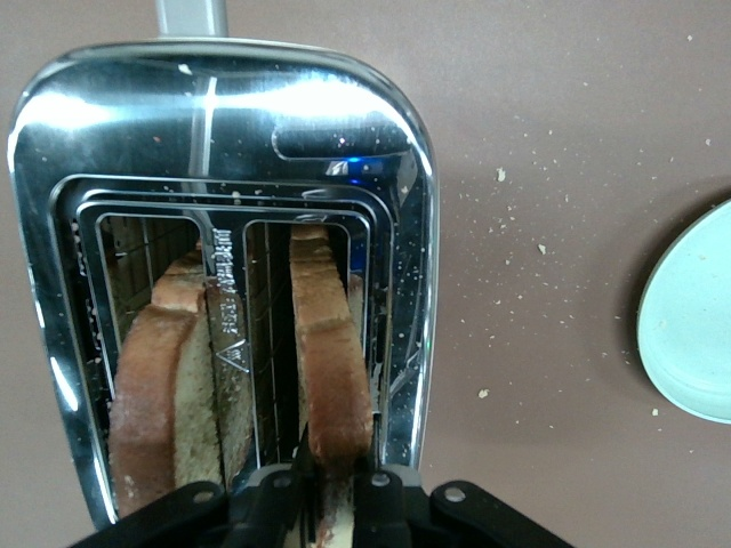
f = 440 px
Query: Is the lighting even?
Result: No, the scene is somewhat dim, with bright glare on the shiny metal.
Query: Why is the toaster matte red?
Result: It isn't matte red; the toaster has a shiny, silvery metal finish.
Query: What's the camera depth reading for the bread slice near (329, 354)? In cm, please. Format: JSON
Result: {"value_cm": 12.8}
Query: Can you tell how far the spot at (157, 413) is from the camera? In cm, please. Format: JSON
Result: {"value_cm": 13.2}
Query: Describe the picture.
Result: A black gripper is at a slice of bread in a shiny two-slot toaster holding another slice, with crumbs and part of a pale turquoise dish on a brownish surface to the right.
